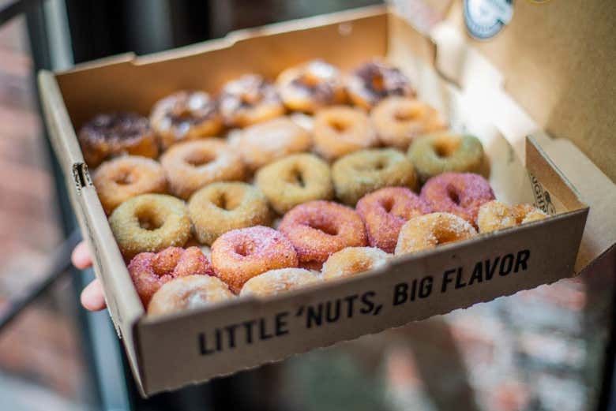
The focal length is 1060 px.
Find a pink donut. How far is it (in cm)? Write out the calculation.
Location: (457, 194)
Endpoints: (422, 191), (493, 197)
Apparent size = √((493 − 422)² + (197 − 191)²) = 71 px
True size ≈ 4.9 cm
Depth = focal length × true size / apparent size = 1060 × 4.9 / 71 = 73.2 cm
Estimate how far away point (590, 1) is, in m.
0.674
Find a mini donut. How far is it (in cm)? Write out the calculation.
Location: (250, 254)
Endpoints: (212, 263), (292, 245)
Apparent size = √((292 − 212)² + (263 − 245)²) = 82 px
True size ≈ 5.2 cm
Depth = focal length × true size / apparent size = 1060 × 5.2 / 82 = 67.2 cm
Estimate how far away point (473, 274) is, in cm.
63.2
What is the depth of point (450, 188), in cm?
72.8
